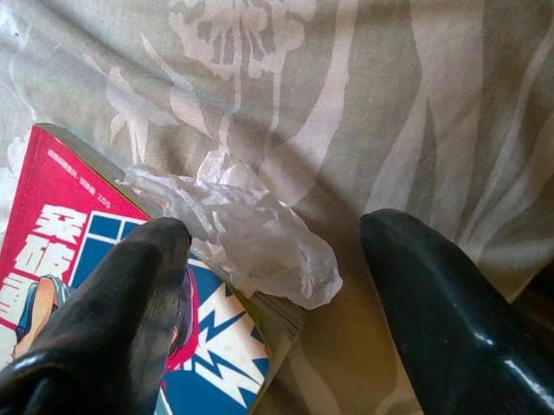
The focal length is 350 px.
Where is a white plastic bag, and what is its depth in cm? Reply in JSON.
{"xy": [245, 231], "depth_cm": 11.0}
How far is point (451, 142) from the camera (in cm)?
9.7
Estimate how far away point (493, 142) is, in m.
0.094
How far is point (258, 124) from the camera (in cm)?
11.9
